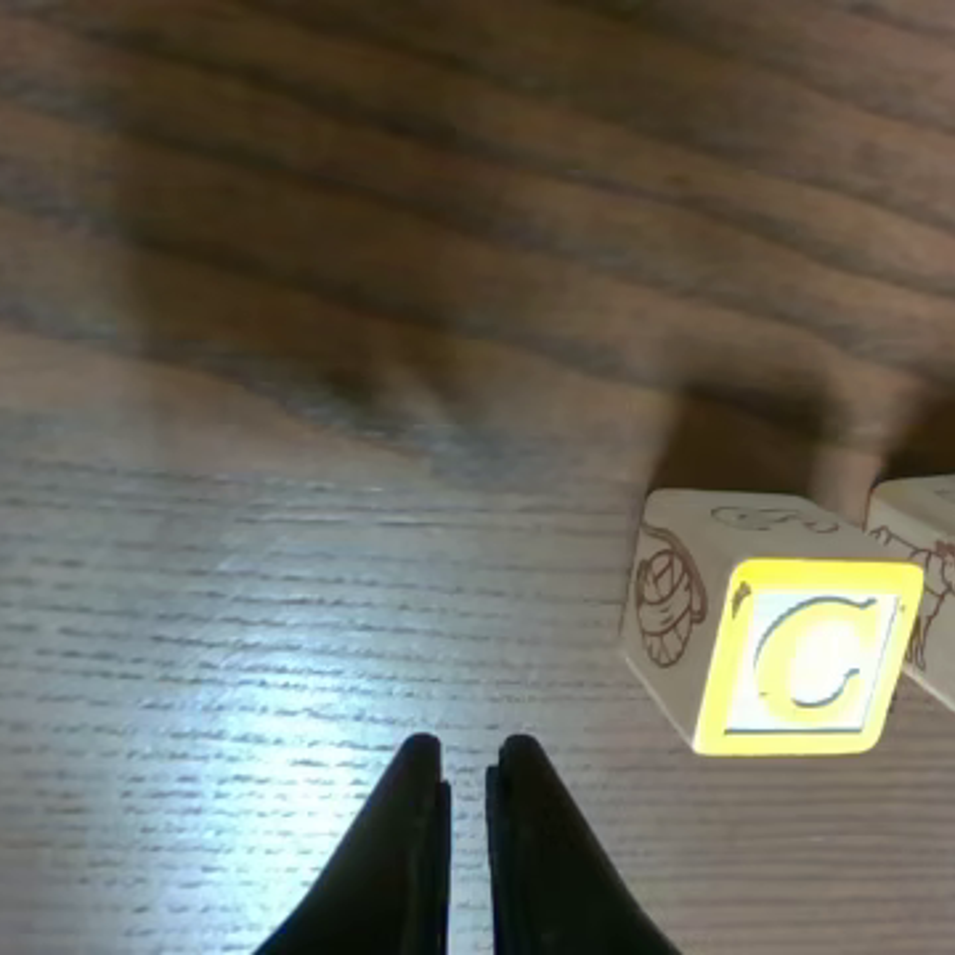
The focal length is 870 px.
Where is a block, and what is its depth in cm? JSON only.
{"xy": [770, 600], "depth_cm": 11.5}
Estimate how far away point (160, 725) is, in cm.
13.6
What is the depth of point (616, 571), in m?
0.144
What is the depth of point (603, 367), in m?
0.133
